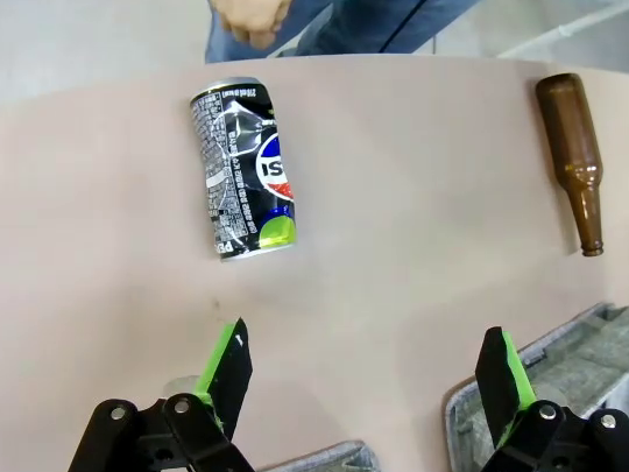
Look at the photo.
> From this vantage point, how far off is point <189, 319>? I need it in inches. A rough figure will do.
About 12 in
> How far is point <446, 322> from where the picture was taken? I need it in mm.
About 408 mm
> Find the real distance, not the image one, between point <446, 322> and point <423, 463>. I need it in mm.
About 153 mm
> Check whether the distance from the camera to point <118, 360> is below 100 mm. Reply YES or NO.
NO
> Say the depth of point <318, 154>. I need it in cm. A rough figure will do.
About 36 cm
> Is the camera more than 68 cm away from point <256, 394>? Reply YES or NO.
NO
